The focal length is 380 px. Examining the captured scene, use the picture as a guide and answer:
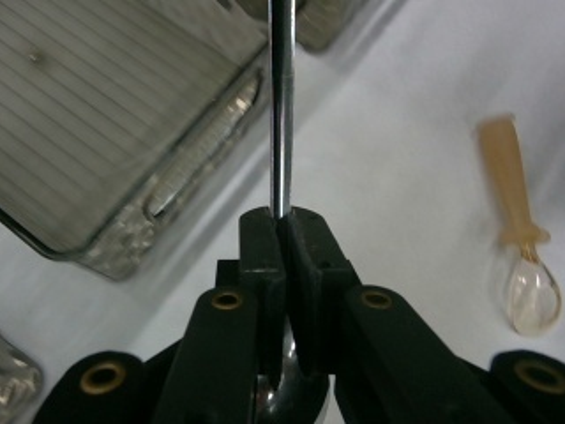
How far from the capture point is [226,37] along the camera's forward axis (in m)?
0.244

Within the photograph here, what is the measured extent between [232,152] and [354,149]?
74 mm

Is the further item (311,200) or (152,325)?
(311,200)

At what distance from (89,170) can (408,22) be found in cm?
23.5

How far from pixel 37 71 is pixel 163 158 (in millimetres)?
95

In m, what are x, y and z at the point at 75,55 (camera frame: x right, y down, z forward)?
(-0.127, -0.096, 0.223)

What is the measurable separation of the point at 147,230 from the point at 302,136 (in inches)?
4.37

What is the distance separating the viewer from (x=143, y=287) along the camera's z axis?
7.63 inches

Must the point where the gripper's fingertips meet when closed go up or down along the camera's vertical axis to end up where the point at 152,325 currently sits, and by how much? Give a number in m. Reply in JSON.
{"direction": "down", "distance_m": 0.050}

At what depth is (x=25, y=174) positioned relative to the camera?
19.7 cm

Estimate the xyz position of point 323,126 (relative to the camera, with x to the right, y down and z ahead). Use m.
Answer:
(0.025, -0.053, 0.240)

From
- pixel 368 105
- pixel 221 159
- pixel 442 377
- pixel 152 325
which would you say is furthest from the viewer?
pixel 368 105

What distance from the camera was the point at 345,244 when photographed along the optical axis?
0.219m

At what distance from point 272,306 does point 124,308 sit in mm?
141

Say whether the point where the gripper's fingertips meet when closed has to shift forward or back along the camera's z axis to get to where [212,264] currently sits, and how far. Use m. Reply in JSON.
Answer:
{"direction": "forward", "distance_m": 0.089}

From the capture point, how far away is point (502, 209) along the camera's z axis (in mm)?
241

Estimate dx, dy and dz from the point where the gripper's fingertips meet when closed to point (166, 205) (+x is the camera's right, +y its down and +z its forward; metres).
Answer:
(-0.054, -0.011, 0.064)

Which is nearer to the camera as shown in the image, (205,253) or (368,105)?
(205,253)

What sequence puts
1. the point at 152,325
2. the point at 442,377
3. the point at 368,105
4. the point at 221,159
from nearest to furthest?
the point at 442,377, the point at 152,325, the point at 221,159, the point at 368,105

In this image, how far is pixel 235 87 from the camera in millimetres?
235

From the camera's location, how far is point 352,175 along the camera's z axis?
233 millimetres

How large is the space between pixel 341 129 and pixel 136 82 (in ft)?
0.422

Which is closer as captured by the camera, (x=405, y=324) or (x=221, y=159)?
(x=405, y=324)

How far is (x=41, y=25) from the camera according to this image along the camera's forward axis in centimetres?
22.5

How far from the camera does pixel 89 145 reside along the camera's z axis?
0.683 feet

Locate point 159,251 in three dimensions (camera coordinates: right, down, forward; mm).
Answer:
(-66, 21, 200)

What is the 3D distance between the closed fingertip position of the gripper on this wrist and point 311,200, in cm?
11.2
